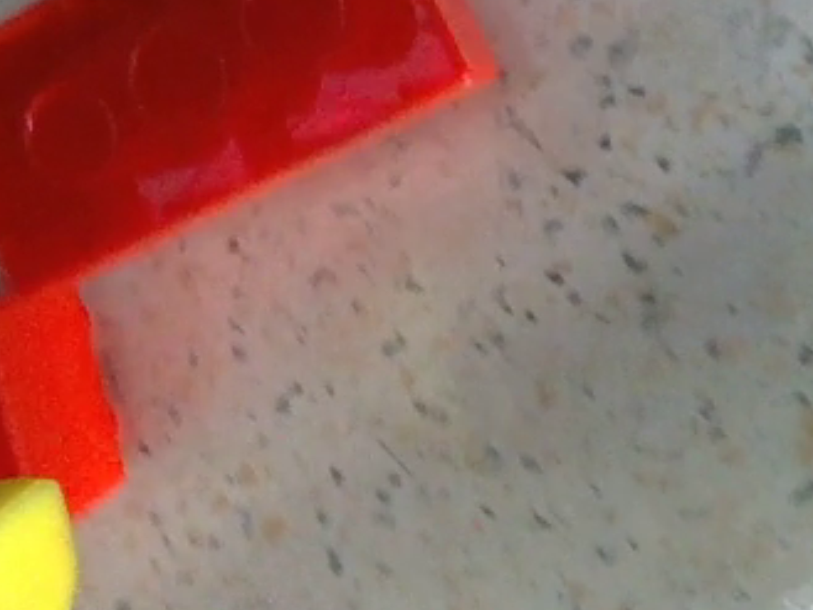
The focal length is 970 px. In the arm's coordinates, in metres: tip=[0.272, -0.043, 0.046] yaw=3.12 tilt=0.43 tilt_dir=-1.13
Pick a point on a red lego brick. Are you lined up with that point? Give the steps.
Red lego brick: at (290, 20)
Where the gripper would land: (548, 402)
Offset right in the image ≈ -0.025 m
Offset up in the image ≈ 0.050 m
Image right, in the arm's axes = (cos(yaw), sin(yaw)) = (cos(3.12), sin(3.12)) = (-1.000, 0.022)
Image up, in the arm's axes = (-sin(yaw), cos(yaw)) = (-0.022, -1.000)
Move = offset right × image right + offset up × image up = -0.025 × (-1.000, 0.022) + 0.050 × (-0.022, -1.000) = (0.024, -0.051) m
Target = tip + move = (0.272, -0.043) + (0.024, -0.051) = (0.296, -0.094) m
Length of the move = √(0.024² + (-0.051)²) = 0.056 m
Lined up (within 0.02 m)? 0.056 ≥ 0.02, so no
